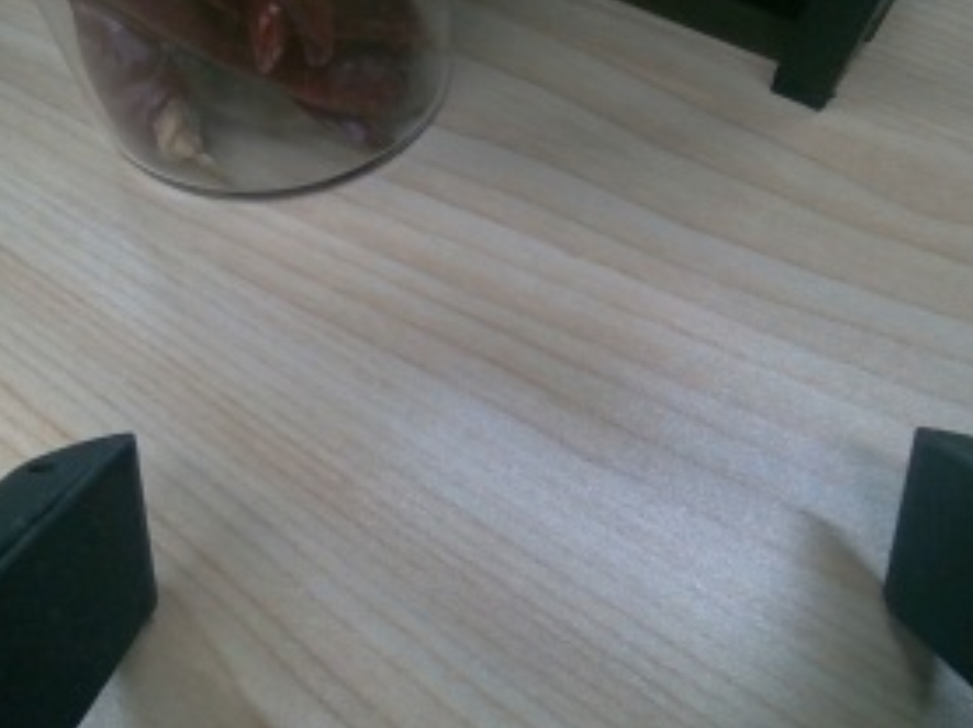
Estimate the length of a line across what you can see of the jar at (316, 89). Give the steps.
True size ≈ 5.7 cm
Edge pixels: (85, 89), (442, 89)
Size in pixels = 442 − 85 = 357 px
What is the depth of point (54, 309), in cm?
11.6
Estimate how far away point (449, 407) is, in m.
0.108
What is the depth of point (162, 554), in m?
0.098
